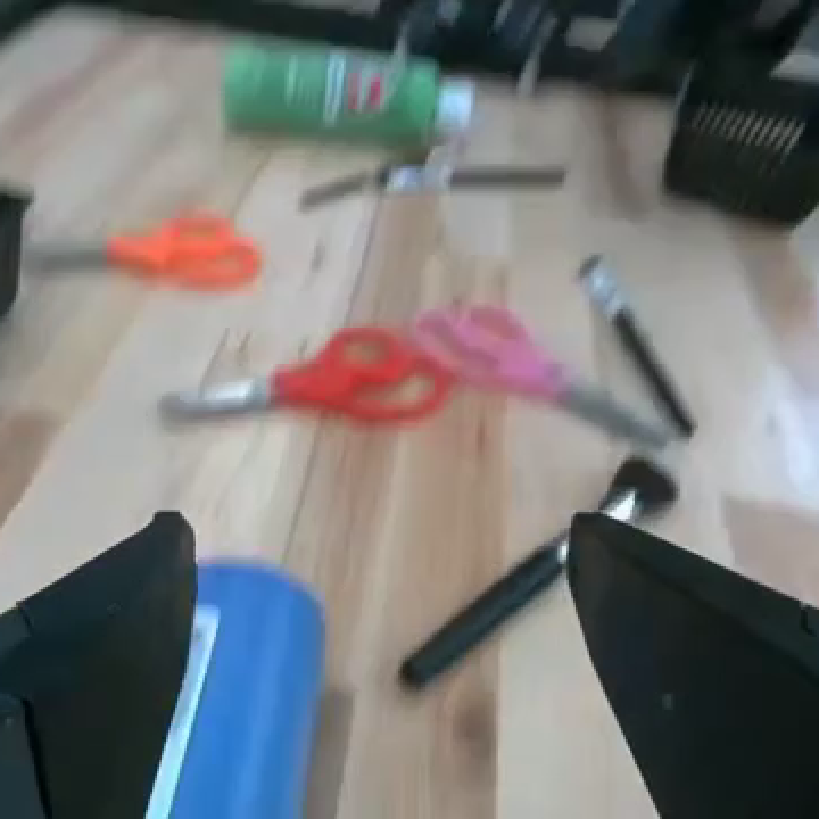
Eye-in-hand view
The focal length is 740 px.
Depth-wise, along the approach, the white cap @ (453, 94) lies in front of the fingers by 43.3 cm.
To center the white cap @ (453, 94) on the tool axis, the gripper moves 7.0 cm right and 9.0 cm up.
